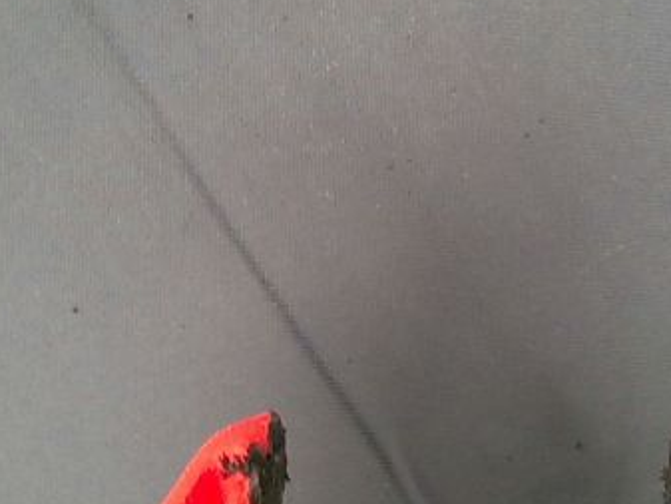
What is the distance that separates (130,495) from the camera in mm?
206

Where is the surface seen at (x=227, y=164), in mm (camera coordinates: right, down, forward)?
(-26, -21, 193)

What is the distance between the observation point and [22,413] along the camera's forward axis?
0.204 metres

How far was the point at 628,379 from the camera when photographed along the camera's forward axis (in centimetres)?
19.6

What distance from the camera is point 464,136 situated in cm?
19.0

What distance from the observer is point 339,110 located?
190 mm

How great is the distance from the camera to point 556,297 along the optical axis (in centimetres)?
19.4

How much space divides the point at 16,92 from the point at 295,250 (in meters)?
0.076

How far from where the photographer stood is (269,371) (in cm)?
20.0

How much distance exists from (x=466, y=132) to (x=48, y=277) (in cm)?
11.0

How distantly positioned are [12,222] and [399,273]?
9.6cm

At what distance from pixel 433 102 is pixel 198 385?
93mm

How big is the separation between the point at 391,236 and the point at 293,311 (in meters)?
0.031

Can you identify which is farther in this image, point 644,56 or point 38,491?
point 38,491

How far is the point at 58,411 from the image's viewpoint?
0.204m

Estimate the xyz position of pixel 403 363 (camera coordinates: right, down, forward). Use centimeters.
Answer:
(1.8, 2.9, 19.8)

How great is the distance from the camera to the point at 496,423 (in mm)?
199

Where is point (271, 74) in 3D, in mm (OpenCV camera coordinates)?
(-15, -43, 189)

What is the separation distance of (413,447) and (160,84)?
0.363 ft
